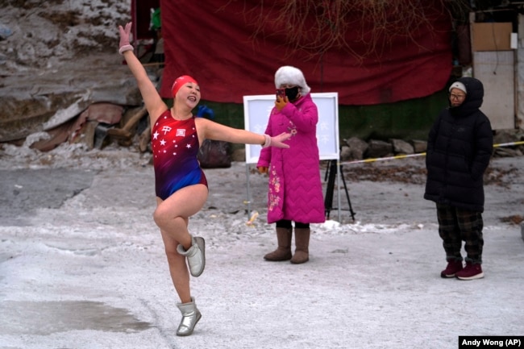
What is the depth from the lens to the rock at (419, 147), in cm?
2135.7
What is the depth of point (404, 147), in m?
21.213
